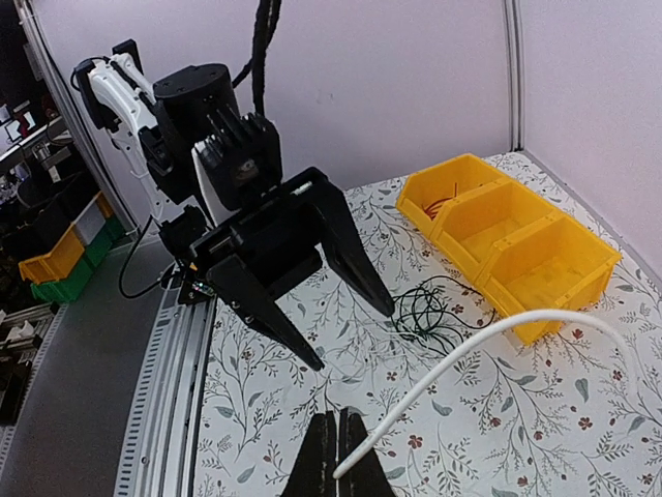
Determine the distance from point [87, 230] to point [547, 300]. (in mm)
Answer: 987mm
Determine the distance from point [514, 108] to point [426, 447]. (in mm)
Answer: 761mm
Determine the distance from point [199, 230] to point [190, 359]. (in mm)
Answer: 224mm
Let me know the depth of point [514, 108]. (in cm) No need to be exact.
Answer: 73cm
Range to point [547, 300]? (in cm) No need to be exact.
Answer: 43cm
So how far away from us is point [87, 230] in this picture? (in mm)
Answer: 749mm
